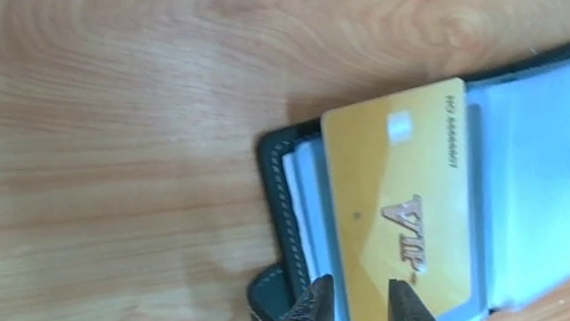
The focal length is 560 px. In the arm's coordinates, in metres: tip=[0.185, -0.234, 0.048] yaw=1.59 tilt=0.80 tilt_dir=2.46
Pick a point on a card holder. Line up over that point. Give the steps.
Card holder: pixel (281, 282)
Where the gripper would land: (300, 253)
Error right in the image ≈ -0.004 m
Error up in the image ≈ -0.011 m
Image right, in the arm's axes = (cos(yaw), sin(yaw)) = (cos(1.59), sin(1.59)) = (-0.019, 1.000)
Image up, in the arm's axes = (-sin(yaw), cos(yaw)) = (-1.000, -0.019)
Move = error right · image right + error up · image up = -0.004 · (-0.019, 1.000) + (-0.011) · (-1.000, -0.019) = (0.011, -0.004) m
Goal = tip + move = (0.185, -0.234) + (0.011, -0.004) = (0.196, -0.238) m
Distance to move = √(0.011² + (-0.004)²) = 0.012 m
Lined up to begin with (within 0.02 m)? 0.012 < 0.02, so yes
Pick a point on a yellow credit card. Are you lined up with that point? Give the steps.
Yellow credit card: pixel (395, 137)
Where the gripper would land: (300, 253)
Error right in the image ≈ 0.030 m
Error up in the image ≈ 0.035 m
Image right, in the arm's axes = (cos(yaw), sin(yaw)) = (cos(1.59), sin(1.59)) = (-0.019, 1.000)
Image up, in the arm's axes = (-sin(yaw), cos(yaw)) = (-1.000, -0.019)
Move = error right · image right + error up · image up = 0.030 · (-0.019, 1.000) + 0.035 · (-1.000, -0.019) = (-0.036, 0.029) m
Goal = tip + move = (0.185, -0.234) + (-0.036, 0.029) = (0.149, -0.205) m
Distance to move = √((-0.036)² + 0.029²) = 0.046 m
Lined up (within 0.02 m)? 0.046 ≥ 0.02, so no
